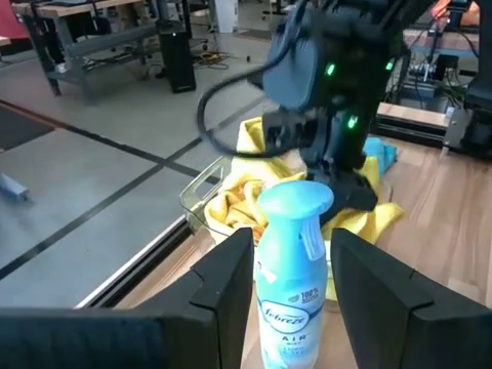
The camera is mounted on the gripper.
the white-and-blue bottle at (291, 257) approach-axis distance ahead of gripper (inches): 4.0
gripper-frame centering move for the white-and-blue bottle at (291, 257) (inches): right: 0.3 and down: 2.7
